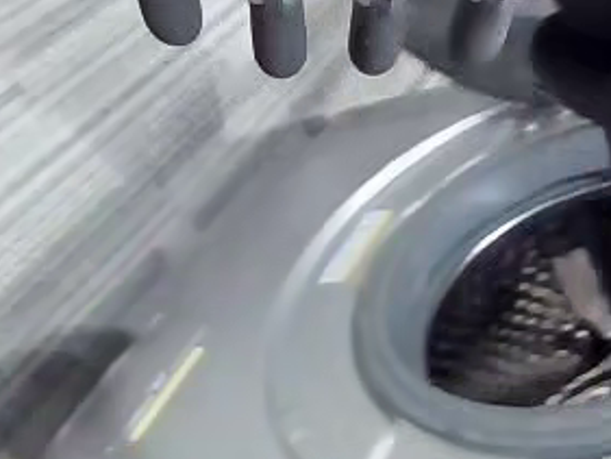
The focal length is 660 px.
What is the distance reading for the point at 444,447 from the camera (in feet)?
1.319

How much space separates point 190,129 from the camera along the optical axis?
0.744 meters

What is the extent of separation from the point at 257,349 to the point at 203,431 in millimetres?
80

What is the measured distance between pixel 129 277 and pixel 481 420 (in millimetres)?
415

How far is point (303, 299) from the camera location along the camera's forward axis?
0.638m

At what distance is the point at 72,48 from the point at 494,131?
42.5cm

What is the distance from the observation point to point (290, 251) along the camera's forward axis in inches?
28.27

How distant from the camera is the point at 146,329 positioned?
2.325ft

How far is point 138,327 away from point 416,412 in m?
0.353

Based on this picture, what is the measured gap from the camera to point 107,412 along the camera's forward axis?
68.7cm

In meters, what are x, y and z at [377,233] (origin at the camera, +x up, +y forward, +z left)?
(-0.004, 0.641, -0.070)

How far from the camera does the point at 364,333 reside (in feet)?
1.778

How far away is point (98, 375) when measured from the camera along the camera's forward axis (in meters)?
0.681

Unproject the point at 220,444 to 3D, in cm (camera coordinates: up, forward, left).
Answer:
(-16.3, 54.9, 6.1)

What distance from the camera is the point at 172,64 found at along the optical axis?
734mm

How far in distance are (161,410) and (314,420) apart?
0.197 m

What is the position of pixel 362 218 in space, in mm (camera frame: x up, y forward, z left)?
(12, 678, -59)
